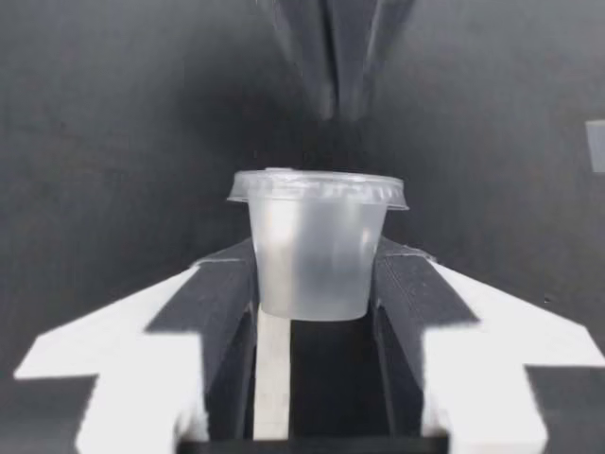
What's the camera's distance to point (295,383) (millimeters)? 163 millimeters
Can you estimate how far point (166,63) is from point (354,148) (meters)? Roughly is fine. 0.07 meters
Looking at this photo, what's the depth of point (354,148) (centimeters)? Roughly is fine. 19 centimeters
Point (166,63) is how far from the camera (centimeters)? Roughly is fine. 19 centimeters
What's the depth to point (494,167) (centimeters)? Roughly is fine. 19 centimeters
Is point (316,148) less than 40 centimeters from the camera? yes
